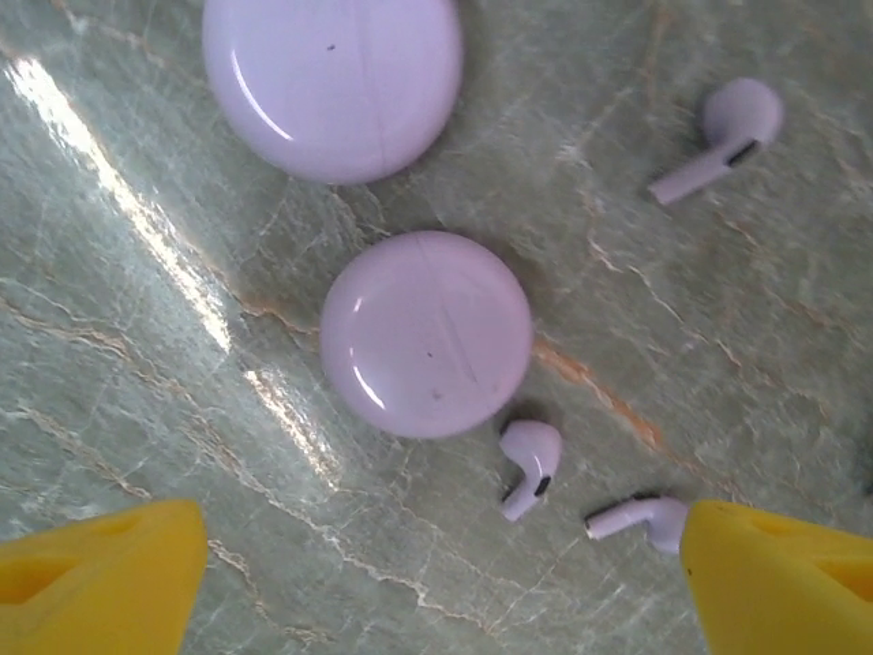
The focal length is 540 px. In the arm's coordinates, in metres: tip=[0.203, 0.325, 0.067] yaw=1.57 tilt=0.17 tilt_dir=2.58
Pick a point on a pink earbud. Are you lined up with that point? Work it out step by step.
Pink earbud: at (532, 442)
Spot straight below the gripper: (430, 429)
Offset right in the picture ≈ 0.027 m
Offset up in the picture ≈ -0.010 m
Picture right, in the arm's axes = (cos(yaw), sin(yaw)) = (cos(1.57), sin(1.57)) = (0.001, 1.000)
Picture up, in the arm's axes = (-sin(yaw), cos(yaw)) = (-1.000, 0.001)
Move = offset right × picture right + offset up × picture up = 0.027 × (0.001, 1.000) + (-0.010) × (-1.000, 0.001) = (0.010, 0.027) m
Target = tip + move = (0.203, 0.325) + (0.010, 0.027) = (0.213, 0.352) m
Distance to move = √(0.010² + 0.027²) = 0.029 m
Lined up (within 0.02 m)? 0.029 ≥ 0.02, so no
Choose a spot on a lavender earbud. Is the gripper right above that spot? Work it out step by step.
Lavender earbud: at (744, 112)
Spot straight below the gripper: (430, 429)
Offset right in the picture ≈ 0.071 m
Offset up in the picture ≈ 0.071 m
Picture right, in the arm's axes = (cos(yaw), sin(yaw)) = (cos(1.57), sin(1.57)) = (0.001, 1.000)
Picture up, in the arm's axes = (-sin(yaw), cos(yaw)) = (-1.000, 0.001)
Move = offset right × picture right + offset up × picture up = 0.071 × (0.001, 1.000) + 0.071 × (-1.000, 0.001) = (-0.071, 0.071) m
Target = tip + move = (0.203, 0.325) + (-0.071, 0.071) = (0.132, 0.396) m
Distance to move = √((-0.071)² + 0.071²) = 0.100 m
Lined up (within 0.02 m)? 0.100 ≥ 0.02, so no
